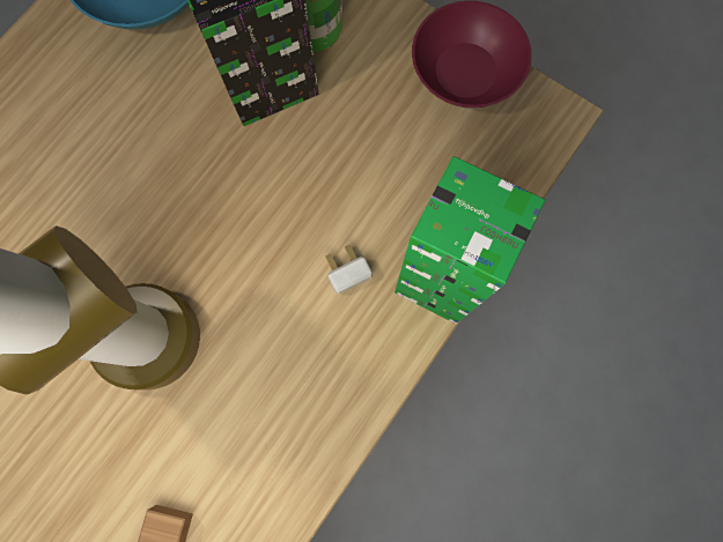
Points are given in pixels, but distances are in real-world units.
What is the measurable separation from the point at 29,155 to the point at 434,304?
18.38 inches

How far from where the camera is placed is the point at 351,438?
539 mm

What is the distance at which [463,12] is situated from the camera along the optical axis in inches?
24.22

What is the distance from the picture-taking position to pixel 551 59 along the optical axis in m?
1.663

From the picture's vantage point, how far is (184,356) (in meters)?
0.526

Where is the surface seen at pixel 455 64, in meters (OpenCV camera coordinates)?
(0.105, -0.231, 0.626)

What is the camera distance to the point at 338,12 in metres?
0.597

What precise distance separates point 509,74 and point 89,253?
1.516ft

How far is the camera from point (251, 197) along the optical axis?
1.956 ft

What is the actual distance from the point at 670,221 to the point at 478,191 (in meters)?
1.404

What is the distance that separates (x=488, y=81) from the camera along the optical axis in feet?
2.039

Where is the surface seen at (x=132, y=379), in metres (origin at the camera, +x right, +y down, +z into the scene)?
(-0.215, 0.102, 0.518)

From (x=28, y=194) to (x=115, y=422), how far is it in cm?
26.4

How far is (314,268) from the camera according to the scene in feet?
1.896

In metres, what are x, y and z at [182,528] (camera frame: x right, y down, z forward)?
(-0.162, 0.234, 0.497)

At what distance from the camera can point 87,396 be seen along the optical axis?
0.549m

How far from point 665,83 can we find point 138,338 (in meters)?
1.708

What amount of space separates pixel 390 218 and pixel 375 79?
16.5 centimetres
